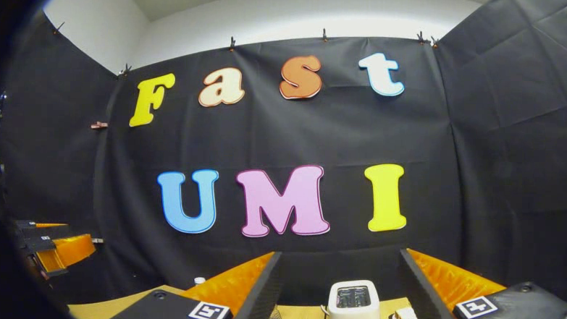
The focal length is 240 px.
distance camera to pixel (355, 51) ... 105.8 cm
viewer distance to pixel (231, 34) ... 134.1 cm
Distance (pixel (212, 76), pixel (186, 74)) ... 16.5 cm
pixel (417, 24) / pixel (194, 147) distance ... 169.1 cm
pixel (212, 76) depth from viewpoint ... 110.3 cm
